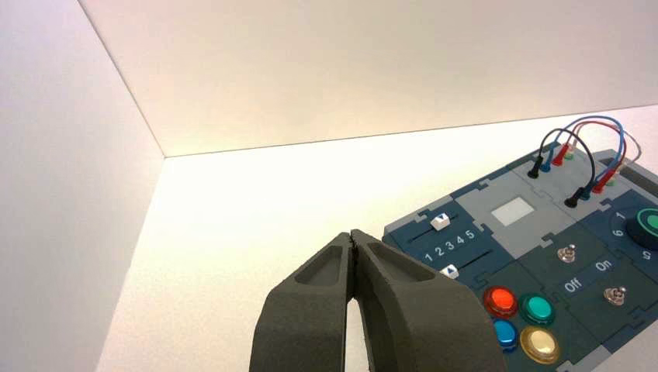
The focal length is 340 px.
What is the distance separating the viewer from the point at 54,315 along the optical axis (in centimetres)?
34.9

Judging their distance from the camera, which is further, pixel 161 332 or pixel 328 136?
pixel 328 136

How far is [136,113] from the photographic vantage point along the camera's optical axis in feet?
1.789

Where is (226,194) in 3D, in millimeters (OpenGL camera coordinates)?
(-171, -14, -570)

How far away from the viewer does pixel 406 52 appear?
1.691 feet

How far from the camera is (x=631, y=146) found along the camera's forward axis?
1.879 feet

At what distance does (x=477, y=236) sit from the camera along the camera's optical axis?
0.388 meters

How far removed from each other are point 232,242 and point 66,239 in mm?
202

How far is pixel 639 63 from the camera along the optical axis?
0.568 m

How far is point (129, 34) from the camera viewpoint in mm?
461

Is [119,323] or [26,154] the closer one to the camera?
[26,154]

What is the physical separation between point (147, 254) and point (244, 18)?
1.221ft

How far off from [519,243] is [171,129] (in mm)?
559

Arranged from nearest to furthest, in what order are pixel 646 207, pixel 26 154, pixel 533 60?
pixel 26 154 → pixel 646 207 → pixel 533 60

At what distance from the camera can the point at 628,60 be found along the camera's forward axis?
0.562m

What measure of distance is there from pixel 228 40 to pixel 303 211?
0.277 meters

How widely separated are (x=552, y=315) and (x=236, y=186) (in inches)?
18.63

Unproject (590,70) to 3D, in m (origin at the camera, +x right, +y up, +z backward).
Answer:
(0.449, 0.200, -0.569)

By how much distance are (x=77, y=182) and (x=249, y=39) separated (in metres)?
0.290

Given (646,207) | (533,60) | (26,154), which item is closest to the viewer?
(26,154)

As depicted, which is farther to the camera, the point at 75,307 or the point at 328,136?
the point at 328,136

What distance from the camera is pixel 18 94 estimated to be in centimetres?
32.9

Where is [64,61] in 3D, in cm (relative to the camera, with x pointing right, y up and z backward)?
(-31.2, 14.8, -39.3)
